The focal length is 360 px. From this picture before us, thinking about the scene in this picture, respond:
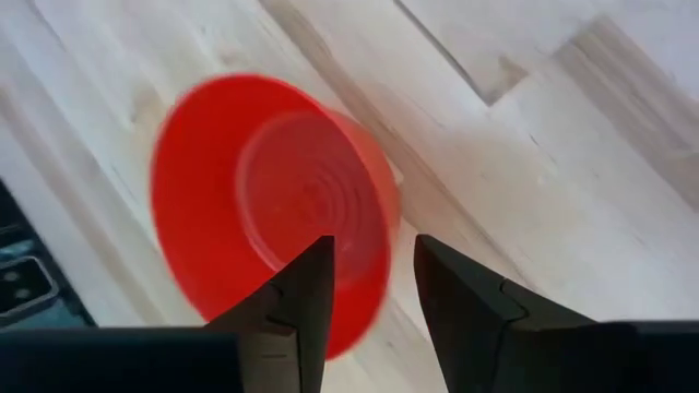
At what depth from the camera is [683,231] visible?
116 millimetres

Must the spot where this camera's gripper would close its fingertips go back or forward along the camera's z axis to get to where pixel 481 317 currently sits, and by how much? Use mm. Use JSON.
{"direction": "back", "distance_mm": 42}

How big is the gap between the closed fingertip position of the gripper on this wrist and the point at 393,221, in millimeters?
38

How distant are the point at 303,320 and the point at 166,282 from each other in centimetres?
23.4

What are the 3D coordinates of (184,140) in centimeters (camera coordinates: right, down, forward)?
(-7.2, -2.5, 15.5)

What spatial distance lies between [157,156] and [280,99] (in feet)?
0.188

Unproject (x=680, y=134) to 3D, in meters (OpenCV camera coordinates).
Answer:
(0.104, -0.019, 0.110)

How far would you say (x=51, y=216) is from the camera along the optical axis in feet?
1.029

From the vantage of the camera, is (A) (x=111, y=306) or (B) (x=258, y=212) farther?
(A) (x=111, y=306)

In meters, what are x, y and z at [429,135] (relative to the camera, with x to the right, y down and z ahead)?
(0.033, -0.025, 0.147)

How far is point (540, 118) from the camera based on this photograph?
12.7cm

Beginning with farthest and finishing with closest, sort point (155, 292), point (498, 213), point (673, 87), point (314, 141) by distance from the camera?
point (155, 292)
point (314, 141)
point (498, 213)
point (673, 87)

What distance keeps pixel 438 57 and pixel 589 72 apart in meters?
0.051

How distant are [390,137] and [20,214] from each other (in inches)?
15.37

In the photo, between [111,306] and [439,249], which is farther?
[111,306]

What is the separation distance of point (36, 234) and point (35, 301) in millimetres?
69

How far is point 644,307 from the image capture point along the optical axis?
0.125 meters

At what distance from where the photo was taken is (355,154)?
157 millimetres

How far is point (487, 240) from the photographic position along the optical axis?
145 millimetres

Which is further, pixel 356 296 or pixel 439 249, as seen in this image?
pixel 356 296

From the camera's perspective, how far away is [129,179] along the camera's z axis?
0.816 feet

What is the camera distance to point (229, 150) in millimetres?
172

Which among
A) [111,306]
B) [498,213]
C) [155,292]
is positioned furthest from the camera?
[111,306]

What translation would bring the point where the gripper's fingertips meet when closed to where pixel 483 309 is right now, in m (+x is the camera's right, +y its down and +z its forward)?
(0.014, 0.002, -0.043)

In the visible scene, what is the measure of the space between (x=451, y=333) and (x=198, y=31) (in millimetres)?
193

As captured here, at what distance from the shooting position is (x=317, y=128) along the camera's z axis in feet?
0.533

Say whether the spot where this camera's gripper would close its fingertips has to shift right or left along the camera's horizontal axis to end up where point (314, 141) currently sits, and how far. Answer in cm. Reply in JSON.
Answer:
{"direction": "left", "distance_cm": 2.7}
